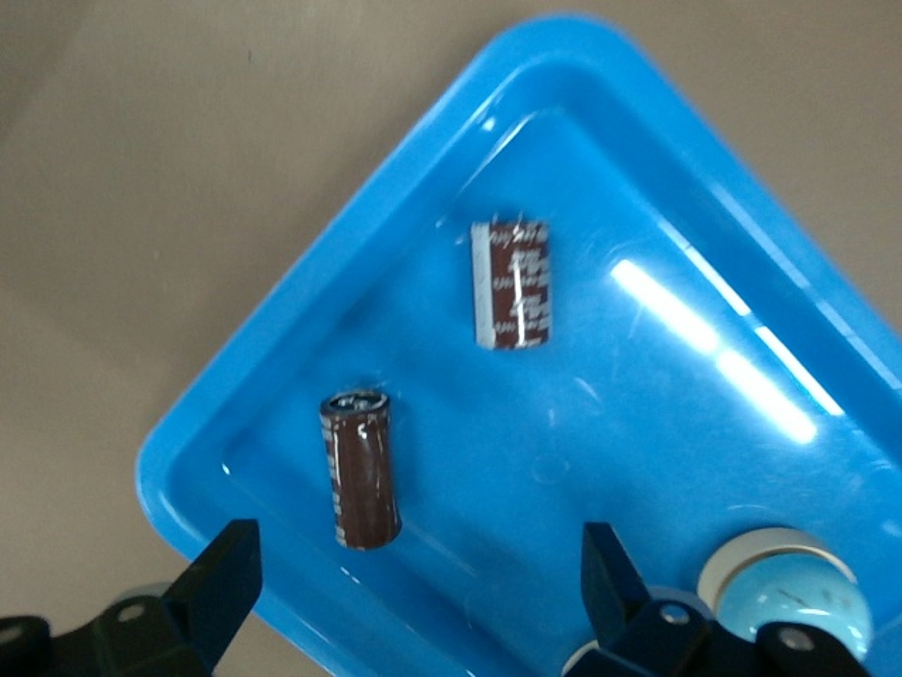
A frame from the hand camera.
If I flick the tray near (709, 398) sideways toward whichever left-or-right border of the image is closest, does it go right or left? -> Right
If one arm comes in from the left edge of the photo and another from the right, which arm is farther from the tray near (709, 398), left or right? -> Left
